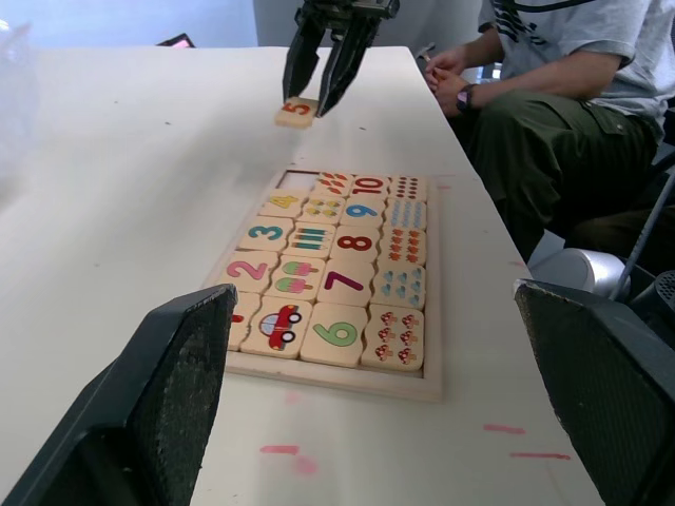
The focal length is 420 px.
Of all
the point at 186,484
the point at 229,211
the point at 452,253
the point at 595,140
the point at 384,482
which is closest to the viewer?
the point at 186,484

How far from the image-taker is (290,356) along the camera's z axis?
0.637 ft

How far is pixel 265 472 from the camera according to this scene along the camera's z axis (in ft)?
0.51

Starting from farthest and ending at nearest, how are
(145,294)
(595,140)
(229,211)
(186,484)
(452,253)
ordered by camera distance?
(595,140)
(229,211)
(452,253)
(145,294)
(186,484)

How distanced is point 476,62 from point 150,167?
1023mm

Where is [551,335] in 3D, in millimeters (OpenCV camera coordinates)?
(45, 18, 88)

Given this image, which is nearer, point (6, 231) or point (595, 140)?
point (6, 231)

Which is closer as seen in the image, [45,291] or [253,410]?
[253,410]

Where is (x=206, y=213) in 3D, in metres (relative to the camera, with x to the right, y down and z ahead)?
(-0.096, -0.028, 0.299)

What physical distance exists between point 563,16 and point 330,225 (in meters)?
0.93

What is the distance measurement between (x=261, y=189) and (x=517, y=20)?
957mm

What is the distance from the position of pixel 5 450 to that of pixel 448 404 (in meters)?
0.18

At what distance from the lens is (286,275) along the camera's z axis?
23.7 centimetres

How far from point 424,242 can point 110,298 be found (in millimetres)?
187

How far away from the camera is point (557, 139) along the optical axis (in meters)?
0.81

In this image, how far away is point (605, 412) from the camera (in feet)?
0.23

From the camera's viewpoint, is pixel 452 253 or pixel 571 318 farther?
pixel 452 253

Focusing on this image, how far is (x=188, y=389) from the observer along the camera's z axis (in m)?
0.07

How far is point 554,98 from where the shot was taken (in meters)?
0.84

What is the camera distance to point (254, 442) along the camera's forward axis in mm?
165

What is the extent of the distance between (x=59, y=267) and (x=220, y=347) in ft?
0.70

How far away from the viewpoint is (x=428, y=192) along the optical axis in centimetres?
31.9

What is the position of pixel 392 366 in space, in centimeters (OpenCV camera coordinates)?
(2.4, 5.2, 18.9)
